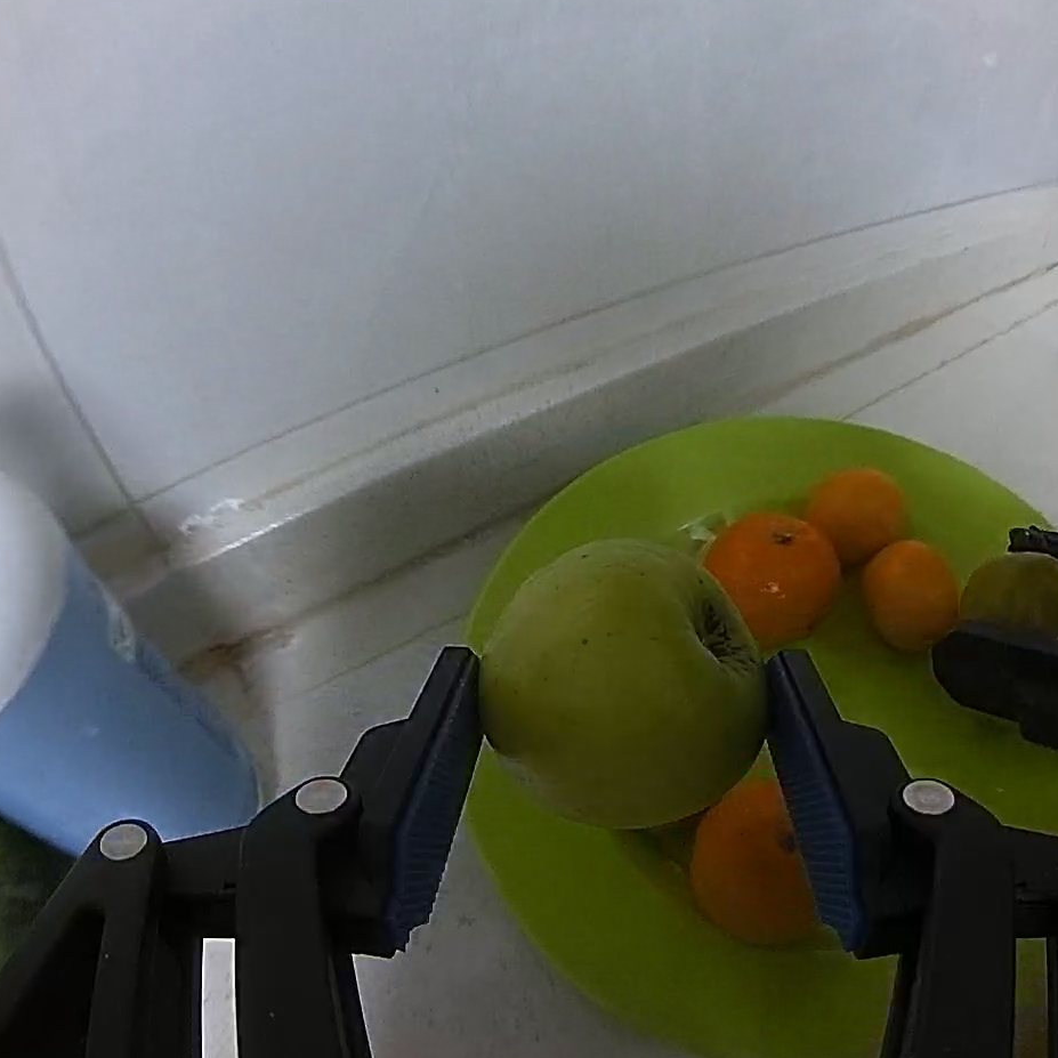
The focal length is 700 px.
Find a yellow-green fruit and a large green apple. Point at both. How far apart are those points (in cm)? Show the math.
Yellow-green fruit: pixel (1027, 588), depth ≈ 12.0 cm
Large green apple: pixel (621, 676), depth ≈ 9.8 cm
Offset in the image plane ≈ 8.0 cm
Depth offset = 12.0 − 9.8 = 2.2 cm
Distance = √(offset in the image plane² + depth offset²) = √(8.0² + 2.2²) = 8.3 cm
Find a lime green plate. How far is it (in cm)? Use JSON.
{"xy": [603, 902], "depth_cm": 15.0}
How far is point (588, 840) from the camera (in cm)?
16.2
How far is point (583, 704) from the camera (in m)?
0.098
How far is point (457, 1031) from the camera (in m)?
0.136
